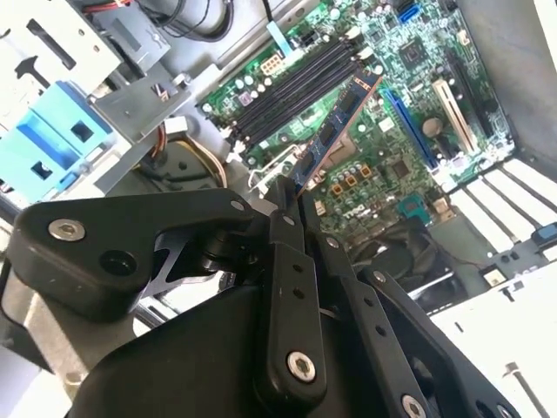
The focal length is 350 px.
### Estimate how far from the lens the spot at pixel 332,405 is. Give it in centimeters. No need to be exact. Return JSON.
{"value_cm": 6}

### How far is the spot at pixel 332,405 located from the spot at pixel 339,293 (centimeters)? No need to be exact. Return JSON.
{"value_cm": 3}

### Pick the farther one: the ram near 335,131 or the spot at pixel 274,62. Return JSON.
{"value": "spot at pixel 274,62"}

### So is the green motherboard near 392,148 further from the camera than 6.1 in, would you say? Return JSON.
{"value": true}

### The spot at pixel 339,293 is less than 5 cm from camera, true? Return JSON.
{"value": false}

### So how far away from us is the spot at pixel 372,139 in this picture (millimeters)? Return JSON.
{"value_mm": 366}

